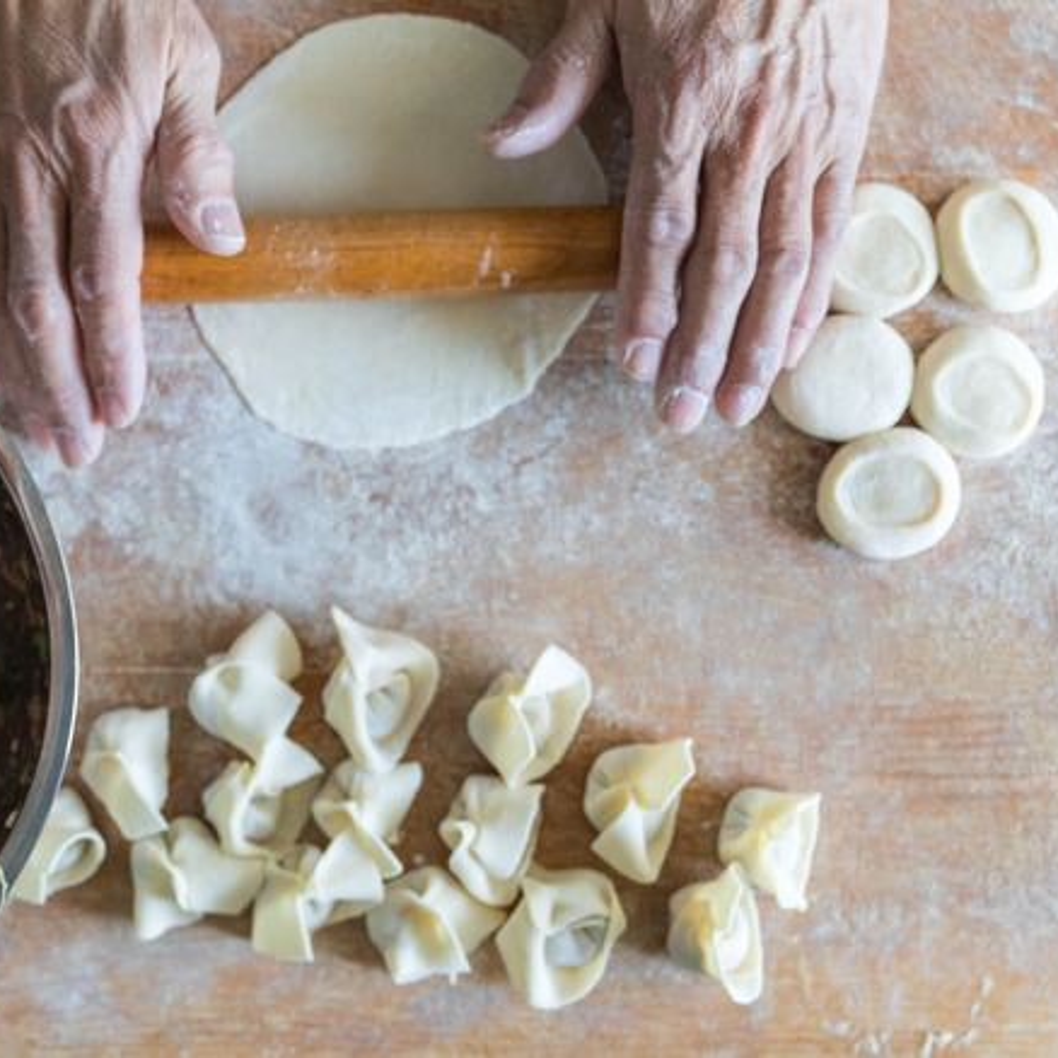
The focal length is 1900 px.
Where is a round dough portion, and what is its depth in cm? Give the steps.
Location: (392, 160)
Edges: (382, 445), (397, 15)
Size in pixels = √((397 − 382)² + (445 − 15)²) = 430 px
True size ≈ 15.7 cm
Depth = focal length × true size / size in pixels = 1900 × 15.7 / 430 = 69.4 cm
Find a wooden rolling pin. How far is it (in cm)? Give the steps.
Location: (392, 254)
Edges: (141, 269), (614, 245)
Size in pixels = √((614 − 141)² + (269 − 245)²) = 474 px
True size ≈ 16.5 cm
Depth = focal length × true size / size in pixels = 1900 × 16.5 / 474 = 66.1 cm
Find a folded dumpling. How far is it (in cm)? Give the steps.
Location: (378, 692)
Edges: (378, 629), (380, 769)
Size in pixels = √((380 − 378)² + (769 − 629)²) = 140 px
True size ≈ 5.0 cm
Depth = focal length × true size / size in pixels = 1900 × 5.0 / 140 = 67.9 cm
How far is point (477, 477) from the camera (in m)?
0.695
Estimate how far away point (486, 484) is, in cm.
69.5
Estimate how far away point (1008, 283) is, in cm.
68.1
